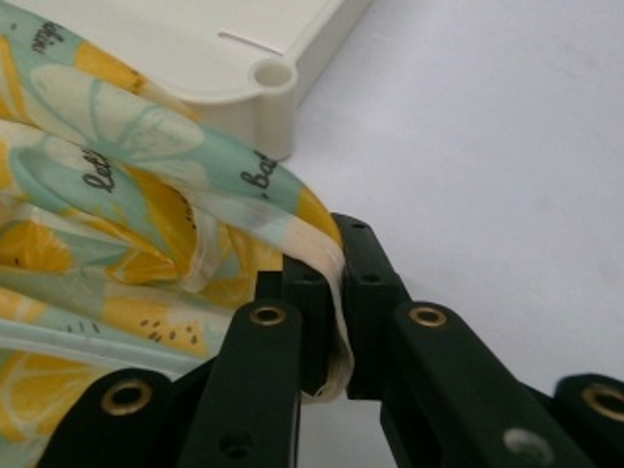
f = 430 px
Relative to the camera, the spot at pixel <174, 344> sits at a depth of 0.10 m.
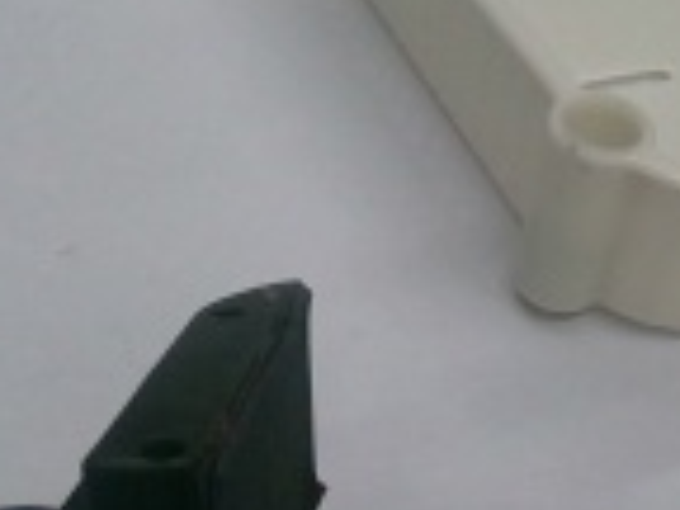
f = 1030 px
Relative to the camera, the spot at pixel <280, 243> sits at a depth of 0.19 m.
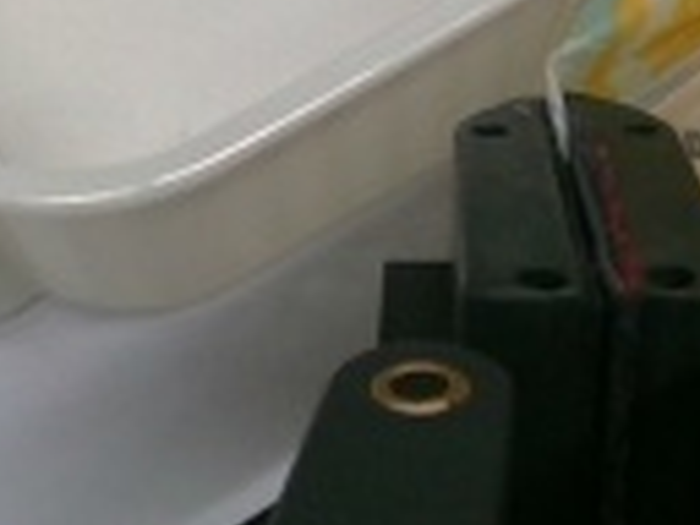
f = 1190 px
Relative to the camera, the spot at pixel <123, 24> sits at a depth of 0.17 m.
